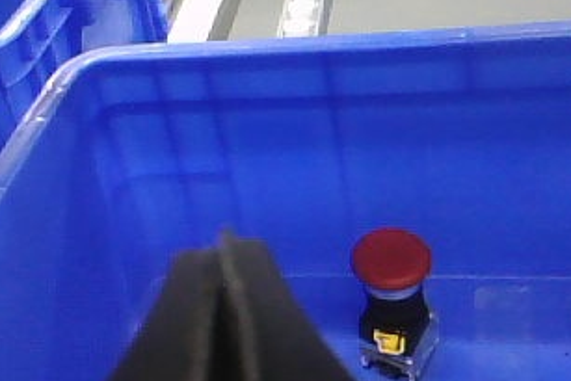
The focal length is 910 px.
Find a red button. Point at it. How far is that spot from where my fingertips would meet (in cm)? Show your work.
Where the fingertips would meet: at (220, 313), depth ~ 11.7 cm
Red button: at (391, 257), depth ~ 44.1 cm
Forward = object depth - fingertip depth = 44.1 - 11.7 = 32.4 cm
Right of the fingertips ~ 8.5 cm
Down from the fingertips ~ 6.1 cm
Total distance = sqrt(forward**2 + right**2 + down**2) = sqrt(32.4**2 + 8.5**2 + 6.1**2) = 34.0 cm
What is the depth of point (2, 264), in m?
0.396
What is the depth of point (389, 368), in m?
0.467
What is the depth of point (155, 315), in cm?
9.5
